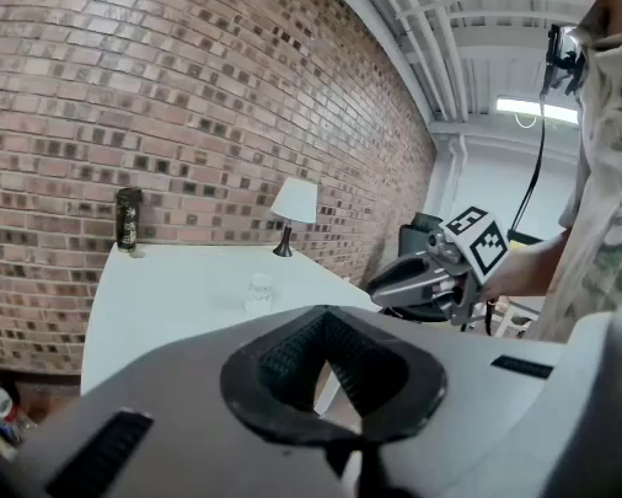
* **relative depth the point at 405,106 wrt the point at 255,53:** 87.1 cm
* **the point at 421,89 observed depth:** 147.6 cm
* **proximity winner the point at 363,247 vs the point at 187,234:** the point at 187,234
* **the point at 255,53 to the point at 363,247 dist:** 164.1 cm
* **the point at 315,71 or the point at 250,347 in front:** the point at 250,347
